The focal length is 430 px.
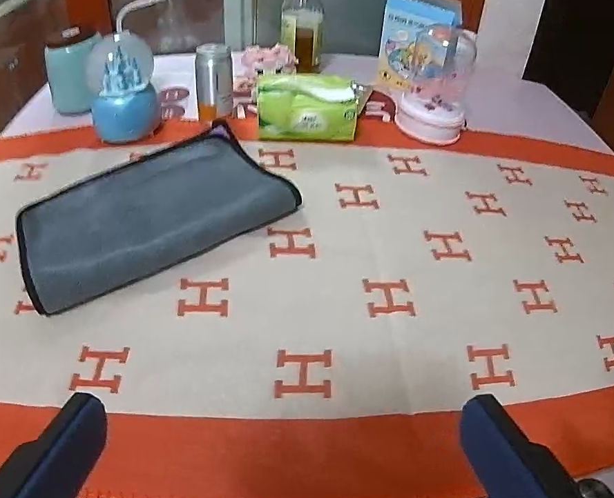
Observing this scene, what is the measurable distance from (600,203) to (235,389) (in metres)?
0.61

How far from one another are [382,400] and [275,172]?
1.019 ft

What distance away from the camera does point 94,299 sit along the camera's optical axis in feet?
1.22

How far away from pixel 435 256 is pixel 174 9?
74.0 cm

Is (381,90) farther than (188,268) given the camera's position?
Yes

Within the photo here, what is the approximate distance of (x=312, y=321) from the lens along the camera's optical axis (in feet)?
1.24

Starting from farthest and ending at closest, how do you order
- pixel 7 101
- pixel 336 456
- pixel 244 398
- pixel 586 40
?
1. pixel 586 40
2. pixel 7 101
3. pixel 244 398
4. pixel 336 456

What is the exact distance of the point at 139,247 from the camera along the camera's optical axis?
0.39 metres

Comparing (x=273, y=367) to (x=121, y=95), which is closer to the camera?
(x=273, y=367)

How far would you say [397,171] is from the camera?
54.8 centimetres

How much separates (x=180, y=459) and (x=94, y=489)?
7.3 centimetres

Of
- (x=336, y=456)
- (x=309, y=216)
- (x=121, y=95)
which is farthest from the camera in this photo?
(x=121, y=95)

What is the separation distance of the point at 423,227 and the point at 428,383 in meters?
0.20

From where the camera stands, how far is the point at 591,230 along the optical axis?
20.20 inches

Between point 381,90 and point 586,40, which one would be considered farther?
point 586,40

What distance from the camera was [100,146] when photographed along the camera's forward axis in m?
0.55

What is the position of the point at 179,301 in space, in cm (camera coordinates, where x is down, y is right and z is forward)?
(4.8, -11.7, 37.9)

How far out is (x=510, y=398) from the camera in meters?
0.33

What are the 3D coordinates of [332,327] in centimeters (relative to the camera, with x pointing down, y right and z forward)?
(7.0, 2.3, 37.5)

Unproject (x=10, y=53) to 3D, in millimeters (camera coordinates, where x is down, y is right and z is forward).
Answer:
(-497, -707, 770)

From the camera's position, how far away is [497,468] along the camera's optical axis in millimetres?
87

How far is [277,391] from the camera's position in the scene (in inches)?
12.88

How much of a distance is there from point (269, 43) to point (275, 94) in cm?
41.4
